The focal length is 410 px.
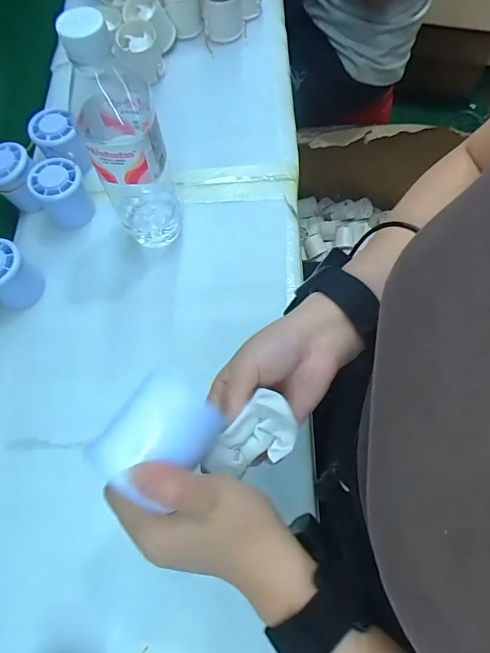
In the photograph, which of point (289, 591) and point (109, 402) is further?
point (109, 402)

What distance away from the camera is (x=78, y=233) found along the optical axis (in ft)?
1.56

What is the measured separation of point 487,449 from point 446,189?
0.710ft

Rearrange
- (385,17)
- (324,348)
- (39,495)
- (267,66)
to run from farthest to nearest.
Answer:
(385,17) > (267,66) > (39,495) > (324,348)

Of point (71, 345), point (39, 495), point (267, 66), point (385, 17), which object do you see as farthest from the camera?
point (385, 17)

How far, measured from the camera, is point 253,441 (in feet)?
0.80

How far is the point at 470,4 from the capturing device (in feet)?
4.12

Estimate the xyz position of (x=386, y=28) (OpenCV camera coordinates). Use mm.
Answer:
(281, -591, 815)

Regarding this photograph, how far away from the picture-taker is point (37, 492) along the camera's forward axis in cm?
37.0

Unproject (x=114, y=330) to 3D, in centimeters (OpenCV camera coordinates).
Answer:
(-13.7, 0.4, 43.3)

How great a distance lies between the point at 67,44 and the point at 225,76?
355mm

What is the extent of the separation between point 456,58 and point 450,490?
173.4 centimetres

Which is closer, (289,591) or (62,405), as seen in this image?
(289,591)

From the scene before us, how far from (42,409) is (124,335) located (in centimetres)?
10.5

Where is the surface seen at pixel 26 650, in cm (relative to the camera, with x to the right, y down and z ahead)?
(-17.5, 25.9, 32.8)

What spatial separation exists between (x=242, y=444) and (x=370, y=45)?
0.91 m

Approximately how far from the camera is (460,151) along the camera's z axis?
0.30m

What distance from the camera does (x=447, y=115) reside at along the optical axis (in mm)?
1602

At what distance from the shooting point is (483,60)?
143.1 centimetres

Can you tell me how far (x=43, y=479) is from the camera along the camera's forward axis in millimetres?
375

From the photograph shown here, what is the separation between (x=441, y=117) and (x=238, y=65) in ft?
4.51

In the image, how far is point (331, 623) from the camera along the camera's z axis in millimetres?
203
